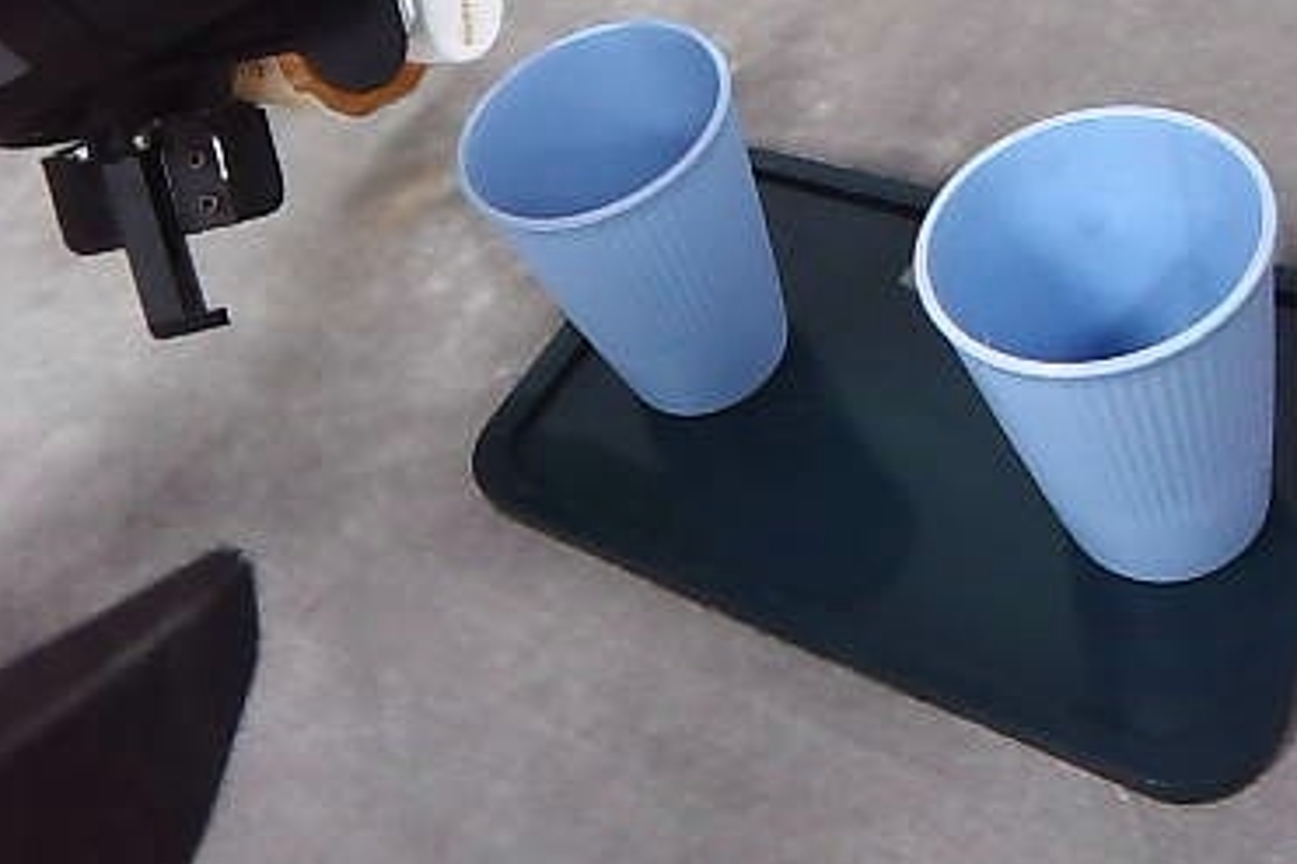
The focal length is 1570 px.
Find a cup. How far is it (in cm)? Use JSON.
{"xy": [1099, 253], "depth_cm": 41.3}
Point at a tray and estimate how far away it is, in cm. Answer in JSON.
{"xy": [858, 515], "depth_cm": 45.6}
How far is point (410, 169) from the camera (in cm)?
63.3
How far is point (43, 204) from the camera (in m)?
0.691
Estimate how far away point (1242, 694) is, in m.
0.387
